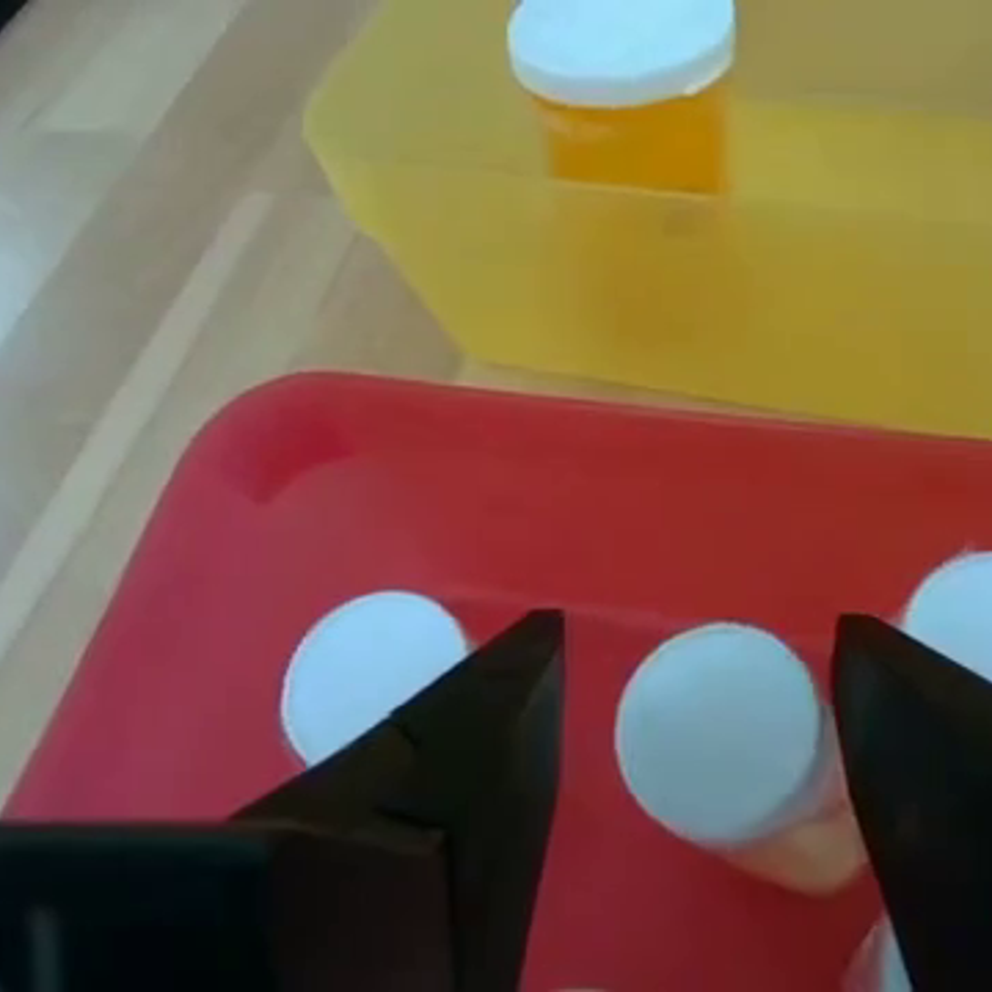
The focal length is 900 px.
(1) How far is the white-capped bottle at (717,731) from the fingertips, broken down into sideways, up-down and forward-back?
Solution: 1 millimeter right / 7 millimeters down / 5 millimeters back
